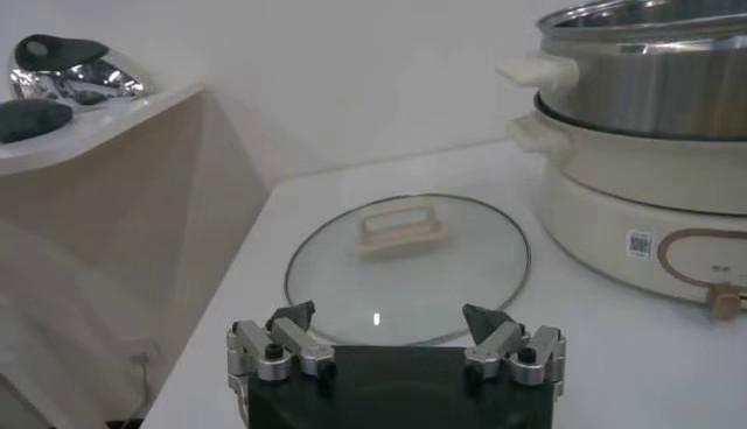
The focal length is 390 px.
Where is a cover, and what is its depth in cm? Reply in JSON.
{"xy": [409, 262], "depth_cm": 43.7}
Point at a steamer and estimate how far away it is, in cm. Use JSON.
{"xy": [654, 81], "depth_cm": 25.1}
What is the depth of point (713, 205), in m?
0.267
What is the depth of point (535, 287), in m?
0.369
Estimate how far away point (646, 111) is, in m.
0.262
